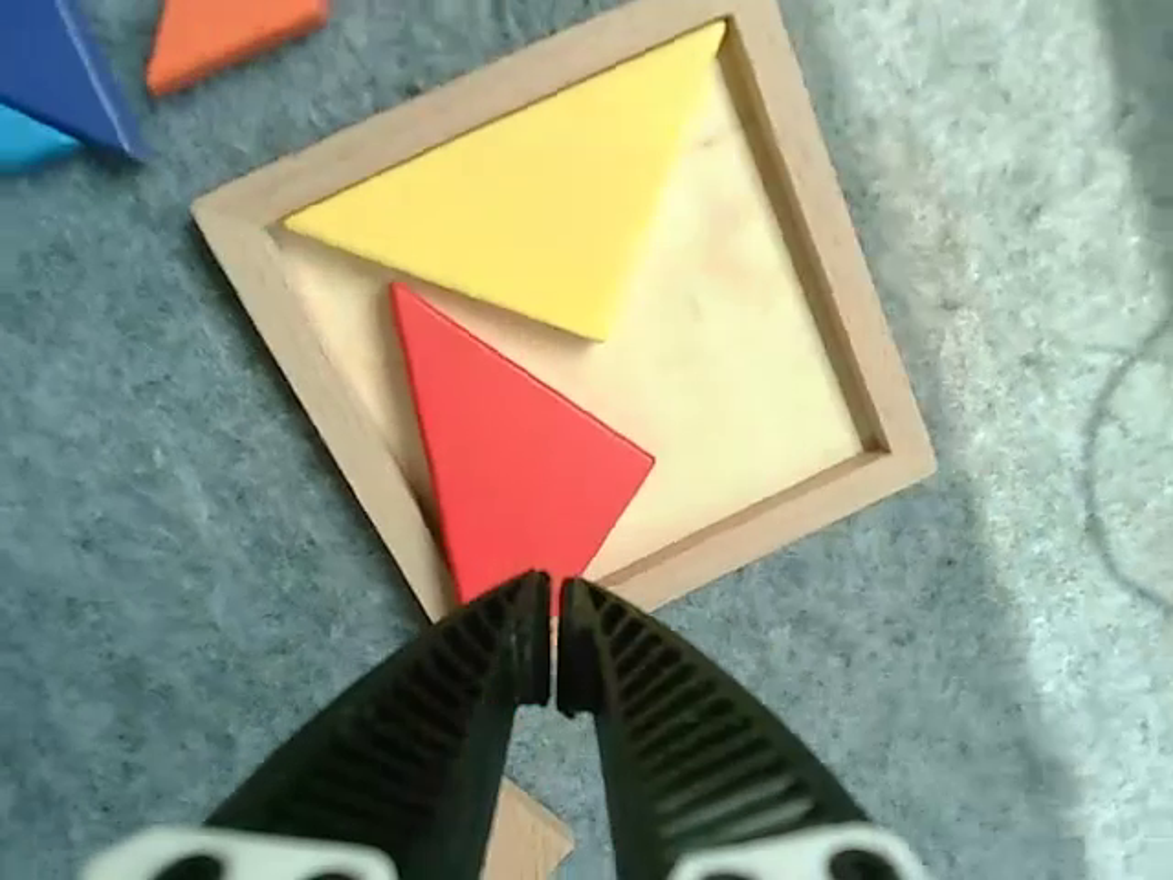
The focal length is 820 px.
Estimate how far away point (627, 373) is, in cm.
18.5
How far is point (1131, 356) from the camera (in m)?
0.205
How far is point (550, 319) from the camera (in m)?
0.172
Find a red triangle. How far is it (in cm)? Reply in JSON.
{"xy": [508, 461], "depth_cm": 17.8}
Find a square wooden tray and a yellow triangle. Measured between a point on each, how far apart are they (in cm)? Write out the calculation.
Square wooden tray: at (844, 275), depth ≈ 18.0 cm
Yellow triangle: at (534, 204), depth ≈ 16.6 cm
Difference across the image ≈ 6.7 cm
Depth difference = 18.0 - 16.6 = 1.4 cm
Distance = √(difference across the image² + depth difference²) = √(6.7² + 1.4²) = 6.8 cm
